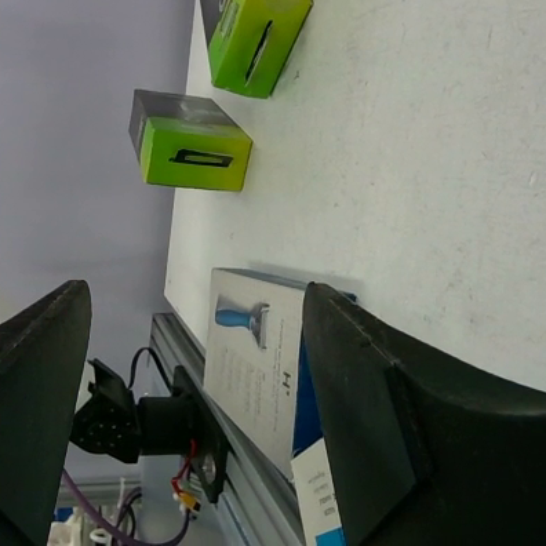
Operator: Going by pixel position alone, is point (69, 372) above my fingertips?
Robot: no
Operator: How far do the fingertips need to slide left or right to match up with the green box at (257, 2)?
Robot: right by 4.8 cm
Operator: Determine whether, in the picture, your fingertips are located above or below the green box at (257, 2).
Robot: below
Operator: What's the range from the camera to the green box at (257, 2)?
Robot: 41.2 cm
